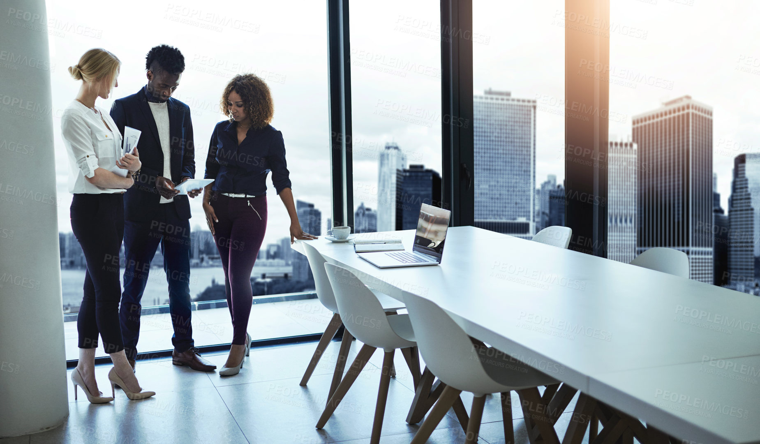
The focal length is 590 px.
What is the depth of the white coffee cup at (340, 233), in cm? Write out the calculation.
Opposite edges: (329, 231), (350, 231)
True size ≈ 12.5 cm
Size in the image = 350 − 329 = 21 px
Distance = focal length × true size / size in the image = 590 × 12.5 / 21 = 351.2 cm
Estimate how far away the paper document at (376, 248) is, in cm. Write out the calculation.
Opposite edges: (354, 248), (403, 246)
True size ≈ 25.8 cm
Size in the image = √((403 − 354)² + (248 − 246)²) = 49 px
Distance = focal length × true size / size in the image = 590 × 25.8 / 49 = 310.7 cm
